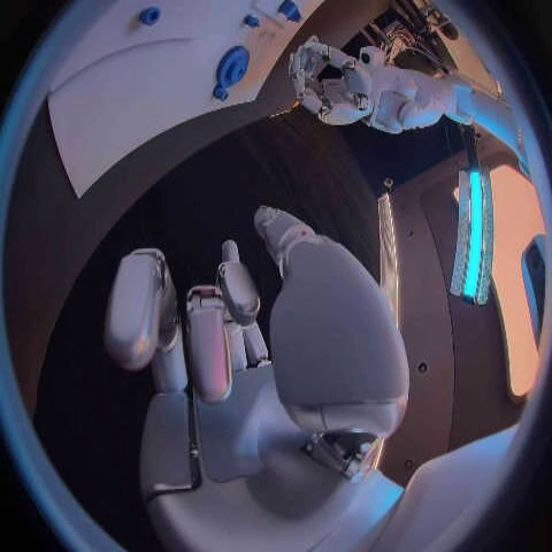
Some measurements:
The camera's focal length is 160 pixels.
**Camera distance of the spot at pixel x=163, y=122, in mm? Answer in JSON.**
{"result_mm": 137}

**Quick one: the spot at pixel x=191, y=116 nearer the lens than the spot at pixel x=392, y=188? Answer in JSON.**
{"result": true}

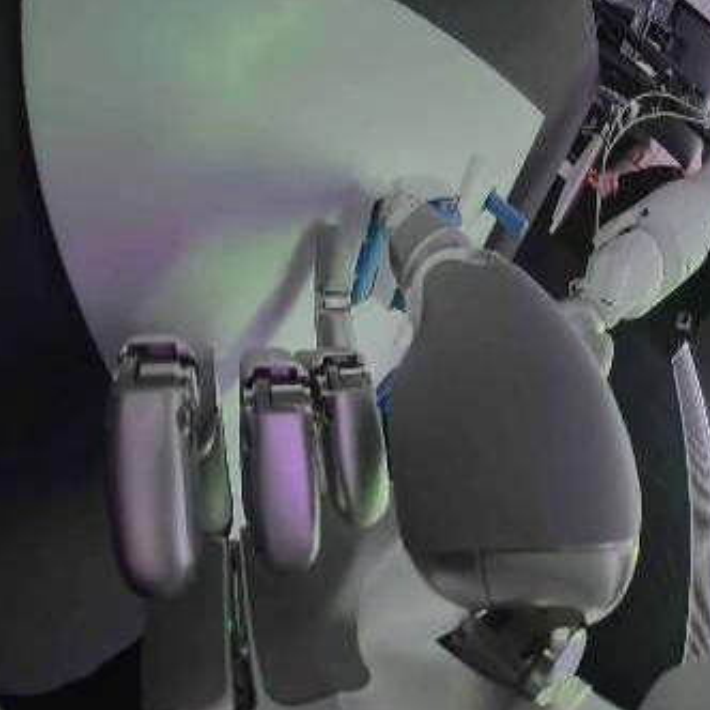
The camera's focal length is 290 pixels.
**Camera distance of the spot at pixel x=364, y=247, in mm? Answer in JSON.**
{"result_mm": 147}

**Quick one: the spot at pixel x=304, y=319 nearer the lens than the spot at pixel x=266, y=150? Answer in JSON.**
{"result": false}

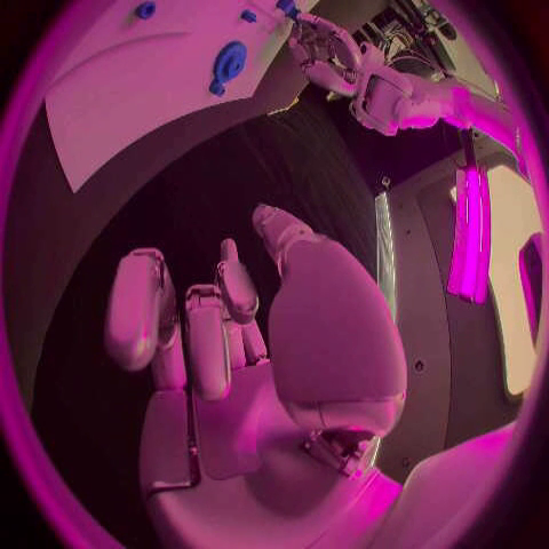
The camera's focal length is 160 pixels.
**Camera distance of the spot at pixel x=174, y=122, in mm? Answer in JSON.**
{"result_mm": 164}

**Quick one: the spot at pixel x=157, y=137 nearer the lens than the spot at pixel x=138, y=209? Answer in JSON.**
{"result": true}

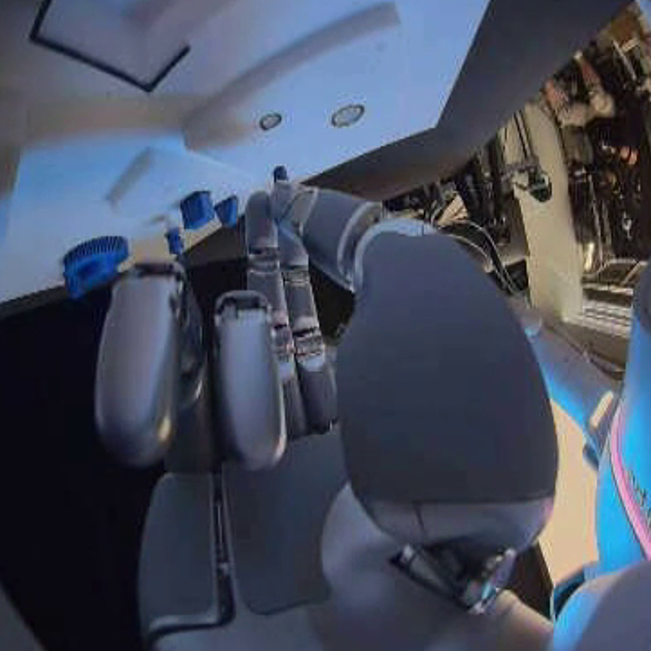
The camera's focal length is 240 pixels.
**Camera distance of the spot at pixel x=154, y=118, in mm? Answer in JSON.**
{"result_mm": 76}

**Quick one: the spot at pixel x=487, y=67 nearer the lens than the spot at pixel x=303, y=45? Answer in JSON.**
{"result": false}

